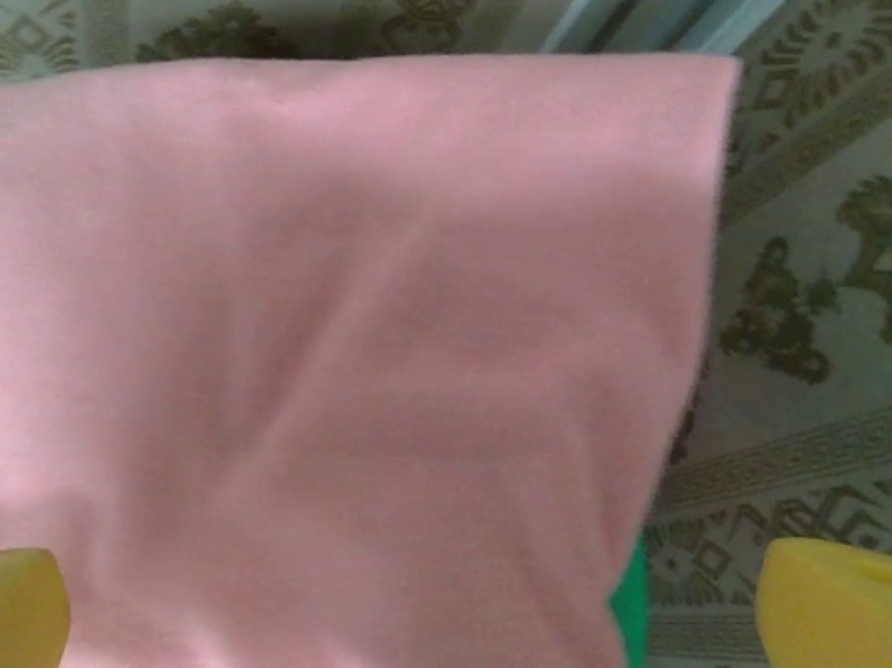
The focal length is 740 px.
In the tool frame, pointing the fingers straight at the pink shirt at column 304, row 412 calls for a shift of 23 millimeters left and 20 millimeters down.
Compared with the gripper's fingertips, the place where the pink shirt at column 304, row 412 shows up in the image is higher.
